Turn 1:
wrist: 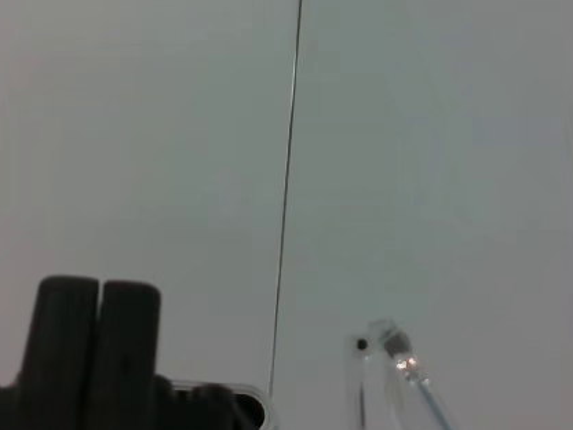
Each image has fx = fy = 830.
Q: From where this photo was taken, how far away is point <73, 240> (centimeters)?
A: approx. 63.2 centimeters
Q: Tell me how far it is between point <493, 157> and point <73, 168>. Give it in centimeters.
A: approx. 34.1 centimeters
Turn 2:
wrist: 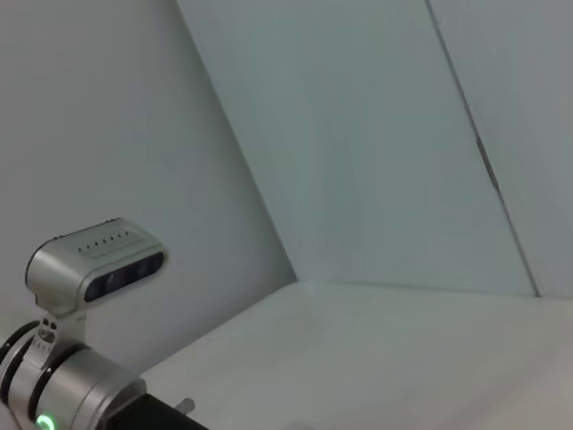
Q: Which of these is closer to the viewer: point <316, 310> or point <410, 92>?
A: point <410, 92>
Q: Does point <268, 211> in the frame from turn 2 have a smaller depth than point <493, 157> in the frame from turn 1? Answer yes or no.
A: no
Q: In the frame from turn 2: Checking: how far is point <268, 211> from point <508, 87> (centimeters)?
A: approx. 45.7 centimeters
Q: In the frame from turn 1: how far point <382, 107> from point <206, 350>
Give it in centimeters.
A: approx. 24.4 centimeters
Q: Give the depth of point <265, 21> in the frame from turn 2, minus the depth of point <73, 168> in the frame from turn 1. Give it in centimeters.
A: 21.6 centimeters
